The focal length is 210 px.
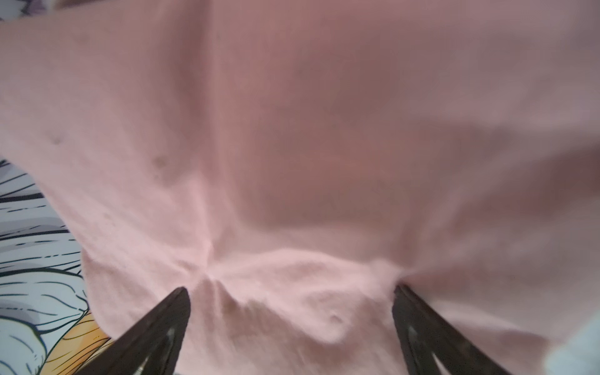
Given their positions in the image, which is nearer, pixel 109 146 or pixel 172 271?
pixel 109 146

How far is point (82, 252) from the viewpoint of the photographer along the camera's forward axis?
0.491 feet

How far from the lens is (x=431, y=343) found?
7.1 centimetres

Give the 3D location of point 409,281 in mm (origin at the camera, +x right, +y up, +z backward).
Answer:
(51, -41, -92)

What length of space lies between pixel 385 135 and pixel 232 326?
127 mm

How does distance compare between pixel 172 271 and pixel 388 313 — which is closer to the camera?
pixel 388 313

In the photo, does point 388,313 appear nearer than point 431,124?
No

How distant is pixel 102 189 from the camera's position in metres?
0.111

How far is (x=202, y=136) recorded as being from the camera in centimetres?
9.5

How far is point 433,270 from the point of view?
0.087 meters

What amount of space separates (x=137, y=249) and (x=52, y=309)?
0.521ft

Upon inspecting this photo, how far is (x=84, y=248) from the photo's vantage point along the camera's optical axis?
0.481ft

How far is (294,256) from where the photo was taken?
104 mm

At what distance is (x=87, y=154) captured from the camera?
0.332ft

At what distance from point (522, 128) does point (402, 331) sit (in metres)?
0.083

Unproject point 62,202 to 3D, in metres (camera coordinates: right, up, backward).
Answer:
(-0.135, -0.012, -0.123)

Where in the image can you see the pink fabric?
(292, 130)

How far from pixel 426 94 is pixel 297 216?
0.066m
